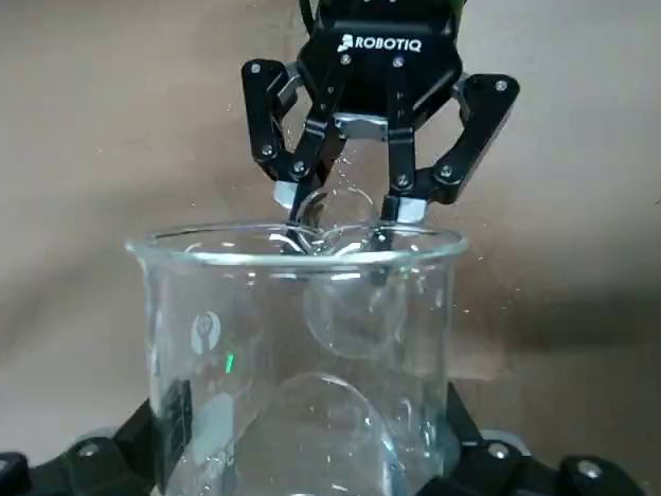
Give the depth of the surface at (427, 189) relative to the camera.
Roughly 18.1 cm.

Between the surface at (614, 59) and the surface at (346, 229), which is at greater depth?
That would be the surface at (614, 59).

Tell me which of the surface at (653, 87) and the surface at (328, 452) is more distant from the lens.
The surface at (653, 87) is more distant.

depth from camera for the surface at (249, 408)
Somewhere near 19.9 cm.

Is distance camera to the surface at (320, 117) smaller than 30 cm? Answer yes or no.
Yes.

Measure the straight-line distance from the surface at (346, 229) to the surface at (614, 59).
It comes to 36.0 cm.

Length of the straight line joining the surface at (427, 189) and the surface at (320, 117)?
Approximately 6.0 cm.

